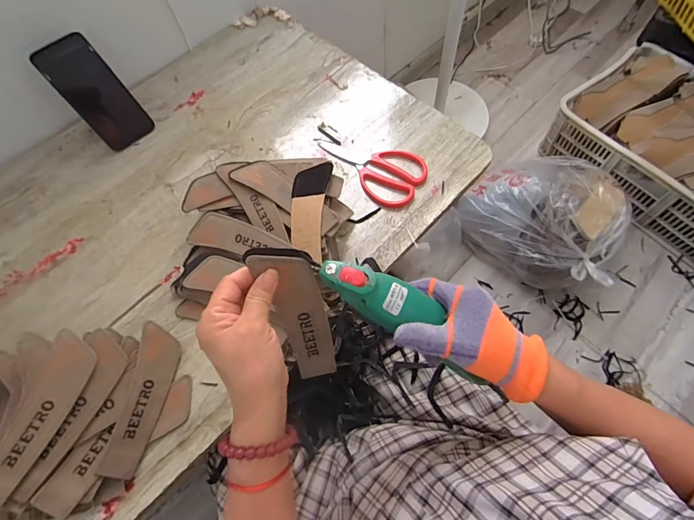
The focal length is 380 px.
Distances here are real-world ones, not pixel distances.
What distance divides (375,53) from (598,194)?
2.724ft

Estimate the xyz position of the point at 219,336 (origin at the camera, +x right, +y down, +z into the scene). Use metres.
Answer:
(-0.097, 0.058, 0.304)

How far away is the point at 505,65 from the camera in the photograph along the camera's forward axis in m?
1.46

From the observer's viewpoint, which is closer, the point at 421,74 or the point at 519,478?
the point at 519,478

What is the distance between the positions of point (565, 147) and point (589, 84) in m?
0.24

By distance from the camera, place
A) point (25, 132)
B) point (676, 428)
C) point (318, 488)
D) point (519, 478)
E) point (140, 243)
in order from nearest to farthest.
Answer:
point (519, 478), point (676, 428), point (318, 488), point (140, 243), point (25, 132)

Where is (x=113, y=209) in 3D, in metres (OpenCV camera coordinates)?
(-0.368, -0.082, 0.621)

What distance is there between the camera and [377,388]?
1.662 feet

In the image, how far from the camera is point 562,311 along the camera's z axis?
1032 mm

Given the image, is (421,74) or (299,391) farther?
(421,74)

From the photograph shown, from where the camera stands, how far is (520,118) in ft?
4.32

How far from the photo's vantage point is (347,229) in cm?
57.3

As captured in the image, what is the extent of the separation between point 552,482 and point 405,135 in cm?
51.7

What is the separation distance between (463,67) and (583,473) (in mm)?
1583

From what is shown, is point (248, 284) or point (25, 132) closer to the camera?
point (248, 284)

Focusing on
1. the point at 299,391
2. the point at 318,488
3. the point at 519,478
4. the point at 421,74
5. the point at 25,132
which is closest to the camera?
the point at 519,478

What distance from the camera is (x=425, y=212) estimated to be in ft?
1.88

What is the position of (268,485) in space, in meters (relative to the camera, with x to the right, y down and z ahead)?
(-0.059, 0.172, 0.311)

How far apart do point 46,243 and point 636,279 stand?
4.465 feet

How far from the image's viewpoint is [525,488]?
0.934 feet

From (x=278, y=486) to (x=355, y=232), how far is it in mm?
341

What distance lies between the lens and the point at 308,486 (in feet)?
1.51

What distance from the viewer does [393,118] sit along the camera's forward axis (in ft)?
2.15
